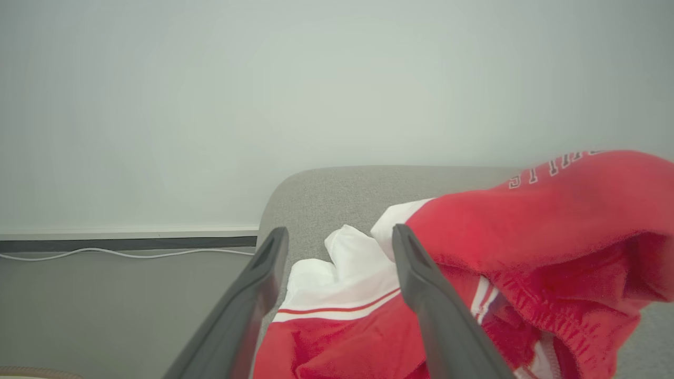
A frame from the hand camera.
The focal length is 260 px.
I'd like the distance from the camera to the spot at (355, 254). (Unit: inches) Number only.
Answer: 9.4
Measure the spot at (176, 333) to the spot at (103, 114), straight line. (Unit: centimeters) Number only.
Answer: 46.9
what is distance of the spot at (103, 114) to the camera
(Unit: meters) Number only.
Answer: 0.485
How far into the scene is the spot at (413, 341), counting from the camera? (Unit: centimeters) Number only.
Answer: 14.2
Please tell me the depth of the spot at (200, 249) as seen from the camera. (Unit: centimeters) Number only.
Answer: 73.2
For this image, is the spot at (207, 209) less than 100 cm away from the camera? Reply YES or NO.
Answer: YES
